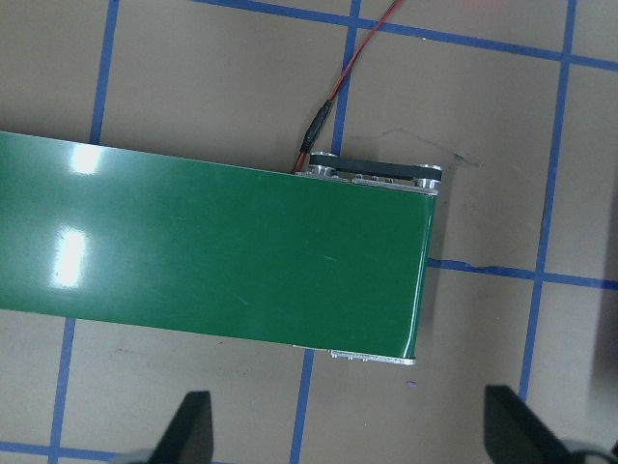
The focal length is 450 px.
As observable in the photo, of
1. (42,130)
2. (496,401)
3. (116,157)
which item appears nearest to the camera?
(496,401)

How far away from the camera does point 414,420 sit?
0.480 m

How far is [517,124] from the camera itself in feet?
1.576

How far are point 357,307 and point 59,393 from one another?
31.6 centimetres

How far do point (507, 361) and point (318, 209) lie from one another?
0.276 m

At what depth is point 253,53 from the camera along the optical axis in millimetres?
457

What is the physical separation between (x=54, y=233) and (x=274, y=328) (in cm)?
21.0

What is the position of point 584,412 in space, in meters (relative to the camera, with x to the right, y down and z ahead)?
(0.302, 0.201, 0.494)

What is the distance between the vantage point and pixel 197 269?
39.8 centimetres

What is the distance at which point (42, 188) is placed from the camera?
387 mm

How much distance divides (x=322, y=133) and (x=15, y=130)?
30.5cm

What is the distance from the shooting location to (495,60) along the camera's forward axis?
0.477 m

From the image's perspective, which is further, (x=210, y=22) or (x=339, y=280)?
(x=210, y=22)

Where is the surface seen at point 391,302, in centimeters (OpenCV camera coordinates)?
(7.2, 6.4, 40.8)

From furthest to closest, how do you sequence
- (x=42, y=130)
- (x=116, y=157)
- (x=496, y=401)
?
(x=42, y=130) > (x=116, y=157) > (x=496, y=401)

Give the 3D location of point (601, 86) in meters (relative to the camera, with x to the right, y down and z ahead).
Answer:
(0.315, -0.159, 0.486)

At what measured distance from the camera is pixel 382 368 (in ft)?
1.561

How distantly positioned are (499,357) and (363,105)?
30.8 cm

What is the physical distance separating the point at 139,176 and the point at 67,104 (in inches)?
5.24

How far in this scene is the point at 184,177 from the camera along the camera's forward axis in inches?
15.49

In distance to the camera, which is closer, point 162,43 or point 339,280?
point 339,280

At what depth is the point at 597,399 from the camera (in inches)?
19.49

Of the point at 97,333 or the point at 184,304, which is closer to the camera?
the point at 184,304
